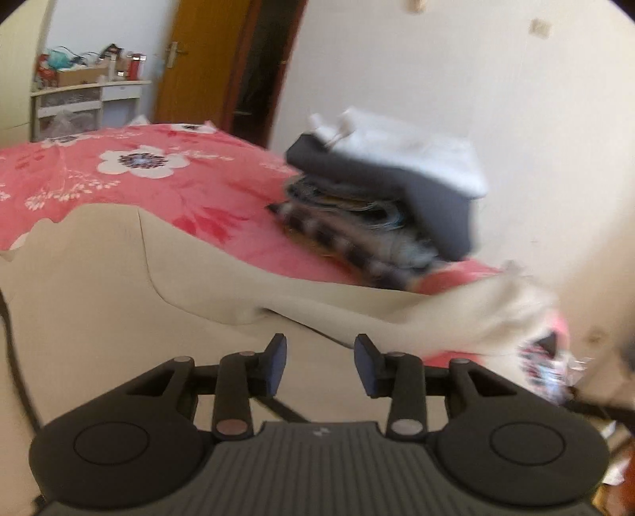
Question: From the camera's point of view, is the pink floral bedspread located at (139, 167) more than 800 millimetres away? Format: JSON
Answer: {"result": false}

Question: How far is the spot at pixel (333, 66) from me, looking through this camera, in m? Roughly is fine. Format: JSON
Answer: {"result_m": 1.32}

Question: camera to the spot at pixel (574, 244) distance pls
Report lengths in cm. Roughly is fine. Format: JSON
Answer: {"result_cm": 89}

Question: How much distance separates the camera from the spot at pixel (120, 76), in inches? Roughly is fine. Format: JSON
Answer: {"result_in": 48}

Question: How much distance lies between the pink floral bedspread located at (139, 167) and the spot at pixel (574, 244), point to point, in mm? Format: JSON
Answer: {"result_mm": 1505}

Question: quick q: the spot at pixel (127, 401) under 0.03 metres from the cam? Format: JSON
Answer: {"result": false}

